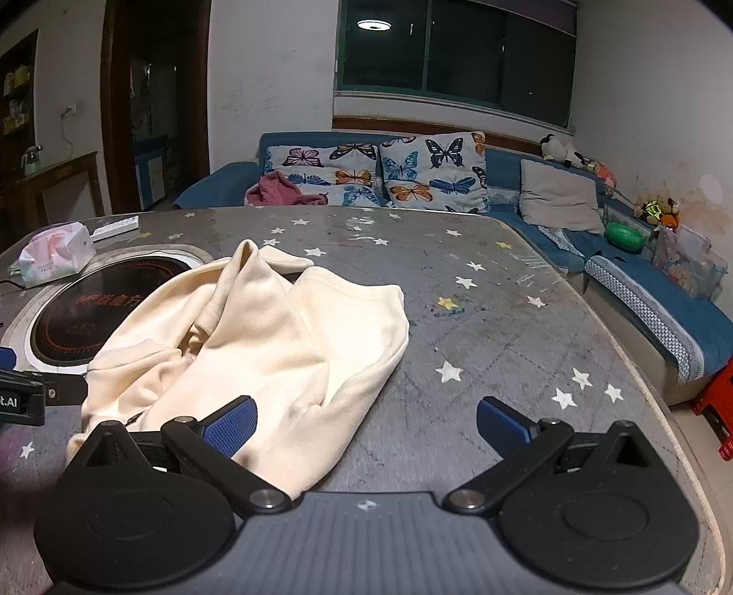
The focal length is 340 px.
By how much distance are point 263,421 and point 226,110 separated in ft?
7.054

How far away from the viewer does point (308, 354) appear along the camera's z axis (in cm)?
23.6

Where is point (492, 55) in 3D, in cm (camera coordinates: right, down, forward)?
(104.4, -219.1, 206.2)

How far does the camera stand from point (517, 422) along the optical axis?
0.315 feet

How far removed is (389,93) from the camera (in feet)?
7.313

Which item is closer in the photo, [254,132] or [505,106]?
[254,132]

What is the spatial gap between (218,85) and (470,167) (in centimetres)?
161.1

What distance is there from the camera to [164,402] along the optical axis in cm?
17.5

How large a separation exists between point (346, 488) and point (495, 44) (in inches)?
125.45

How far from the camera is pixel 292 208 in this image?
58.6 centimetres

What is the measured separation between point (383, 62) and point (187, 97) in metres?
2.395

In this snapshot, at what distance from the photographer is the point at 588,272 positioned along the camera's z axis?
54.49 inches

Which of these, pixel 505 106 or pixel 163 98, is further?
pixel 163 98

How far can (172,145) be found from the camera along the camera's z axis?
9.663ft

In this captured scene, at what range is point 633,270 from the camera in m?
1.274

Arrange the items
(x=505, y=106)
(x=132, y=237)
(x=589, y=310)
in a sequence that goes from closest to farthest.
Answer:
1. (x=589, y=310)
2. (x=132, y=237)
3. (x=505, y=106)

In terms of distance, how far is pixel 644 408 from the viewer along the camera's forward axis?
0.222m

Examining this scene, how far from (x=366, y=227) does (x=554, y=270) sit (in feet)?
0.970

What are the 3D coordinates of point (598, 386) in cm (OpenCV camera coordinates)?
(20.8, 6.3, 24.9)

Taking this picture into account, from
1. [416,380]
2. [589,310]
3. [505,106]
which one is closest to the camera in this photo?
[416,380]

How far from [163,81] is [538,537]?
451.3cm

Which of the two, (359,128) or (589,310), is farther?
(359,128)

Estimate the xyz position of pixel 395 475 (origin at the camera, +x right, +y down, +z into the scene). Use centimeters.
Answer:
(1.6, 9.3, 18.3)
